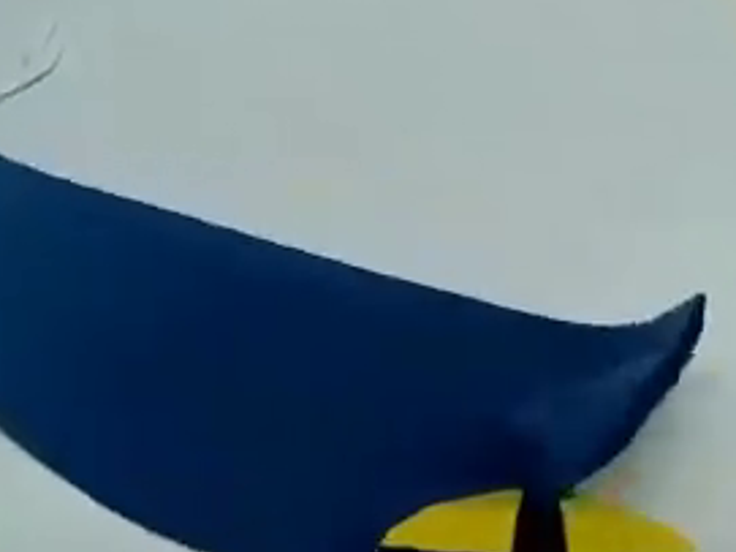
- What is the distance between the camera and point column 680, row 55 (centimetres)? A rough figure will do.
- 22 centimetres
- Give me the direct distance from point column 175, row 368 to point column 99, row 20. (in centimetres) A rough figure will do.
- 33 centimetres
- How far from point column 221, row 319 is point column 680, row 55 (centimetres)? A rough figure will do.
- 23 centimetres
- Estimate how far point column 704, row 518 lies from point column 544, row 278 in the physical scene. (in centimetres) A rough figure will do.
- 9 centimetres
